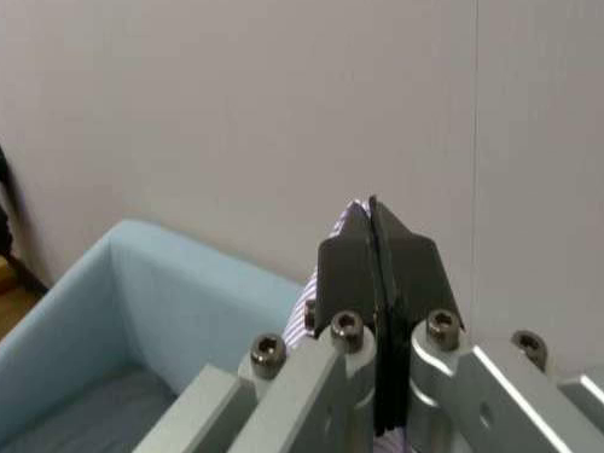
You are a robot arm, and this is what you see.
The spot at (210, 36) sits 95.2 centimeters from the camera.
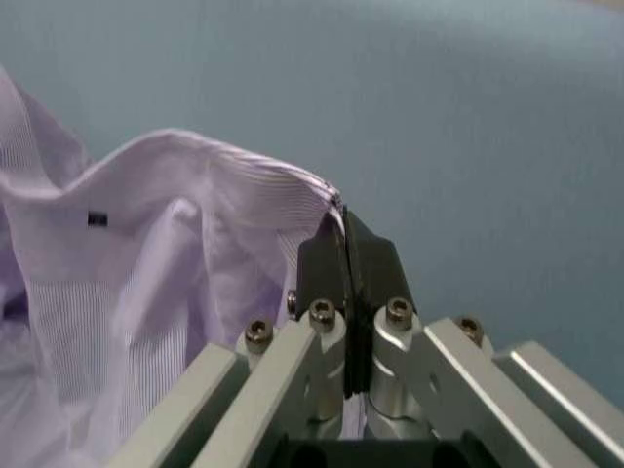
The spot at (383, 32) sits 39.0 centimeters from the camera.
